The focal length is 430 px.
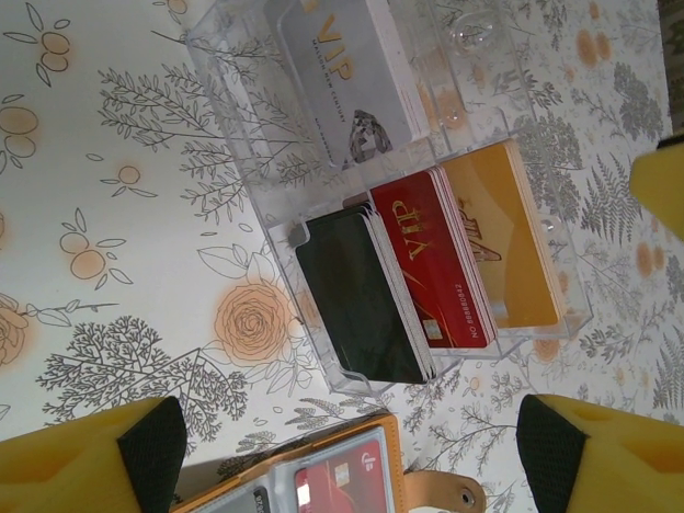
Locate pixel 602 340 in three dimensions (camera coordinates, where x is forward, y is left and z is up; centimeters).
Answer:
(41.0, -25.3, -8.1)

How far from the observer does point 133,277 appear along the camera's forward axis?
0.606ft

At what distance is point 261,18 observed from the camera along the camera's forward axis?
230mm

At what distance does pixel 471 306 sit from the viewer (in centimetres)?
18.5

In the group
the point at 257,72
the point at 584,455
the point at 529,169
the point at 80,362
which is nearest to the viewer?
the point at 584,455

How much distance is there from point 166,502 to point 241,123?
0.588 ft

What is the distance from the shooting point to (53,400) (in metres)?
0.165

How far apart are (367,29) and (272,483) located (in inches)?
8.17

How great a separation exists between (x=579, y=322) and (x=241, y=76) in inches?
13.73

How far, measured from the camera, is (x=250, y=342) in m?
0.212

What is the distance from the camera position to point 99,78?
183 millimetres

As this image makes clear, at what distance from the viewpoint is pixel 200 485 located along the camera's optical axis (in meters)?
0.193

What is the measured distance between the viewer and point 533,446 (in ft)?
0.285

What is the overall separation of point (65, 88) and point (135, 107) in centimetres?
2.7

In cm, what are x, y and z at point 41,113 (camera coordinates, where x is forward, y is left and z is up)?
(17.1, 12.1, 5.8)

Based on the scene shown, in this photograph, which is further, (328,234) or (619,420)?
(328,234)

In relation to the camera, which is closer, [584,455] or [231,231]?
[584,455]

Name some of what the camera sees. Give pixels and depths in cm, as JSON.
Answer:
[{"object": "pale card", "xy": [345, 72], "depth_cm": 18.7}, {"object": "holder", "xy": [389, 457], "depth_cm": 24.5}, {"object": "red card", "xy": [334, 482], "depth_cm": 22.0}]
